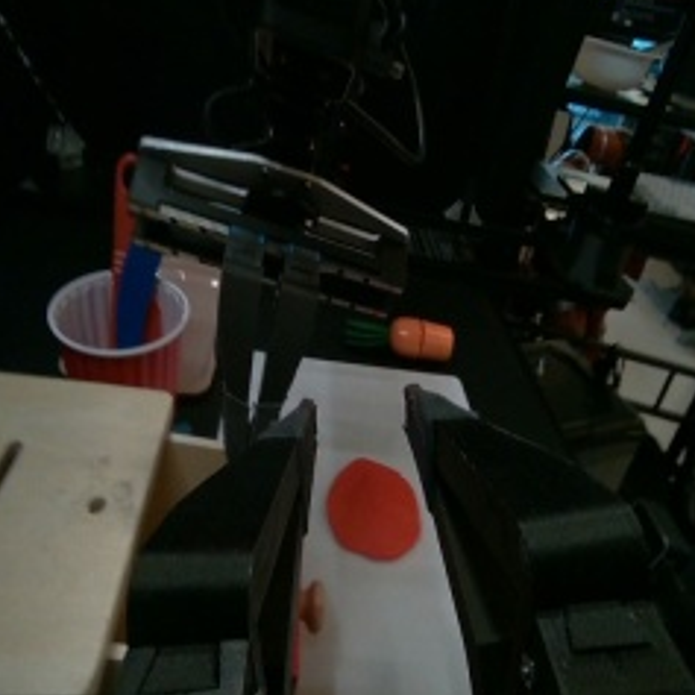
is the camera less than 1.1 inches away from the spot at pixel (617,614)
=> No
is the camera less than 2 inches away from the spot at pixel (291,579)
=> No
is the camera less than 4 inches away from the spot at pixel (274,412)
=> No
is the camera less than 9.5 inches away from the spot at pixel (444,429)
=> Yes
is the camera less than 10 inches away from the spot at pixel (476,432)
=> Yes
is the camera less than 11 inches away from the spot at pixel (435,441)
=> Yes
